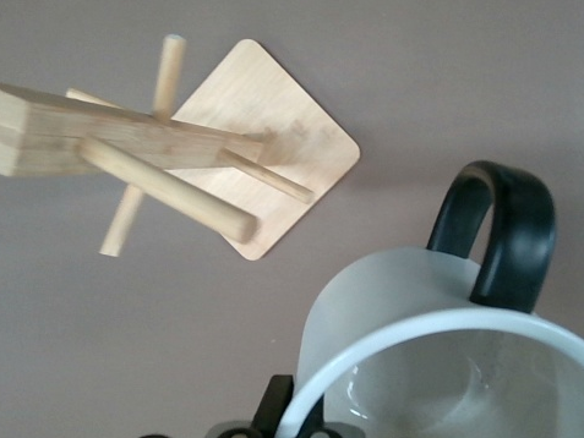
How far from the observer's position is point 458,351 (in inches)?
7.28

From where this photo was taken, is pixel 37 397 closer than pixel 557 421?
No

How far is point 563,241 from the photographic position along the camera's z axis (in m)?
0.44

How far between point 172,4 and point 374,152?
0.806 ft

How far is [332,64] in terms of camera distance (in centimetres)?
46.1

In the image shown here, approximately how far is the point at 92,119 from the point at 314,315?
111 millimetres

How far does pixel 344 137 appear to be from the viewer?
459 millimetres

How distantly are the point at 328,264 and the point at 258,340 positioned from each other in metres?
0.11

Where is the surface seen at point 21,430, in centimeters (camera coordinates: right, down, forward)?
(-31.8, 24.9, 56.6)

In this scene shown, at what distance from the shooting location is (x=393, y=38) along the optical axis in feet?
1.47

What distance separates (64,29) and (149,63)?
0.10 metres

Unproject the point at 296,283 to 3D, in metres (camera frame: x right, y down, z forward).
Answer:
(0.006, 0.067, 0.492)

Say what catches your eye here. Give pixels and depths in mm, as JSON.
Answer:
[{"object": "pegs", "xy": [174, 192], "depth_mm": 163}]

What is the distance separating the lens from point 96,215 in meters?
0.52

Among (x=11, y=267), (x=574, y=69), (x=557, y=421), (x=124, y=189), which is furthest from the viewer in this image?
(x=11, y=267)

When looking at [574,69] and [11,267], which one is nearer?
[574,69]

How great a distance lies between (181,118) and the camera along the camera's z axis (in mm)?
484

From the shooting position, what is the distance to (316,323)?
142mm
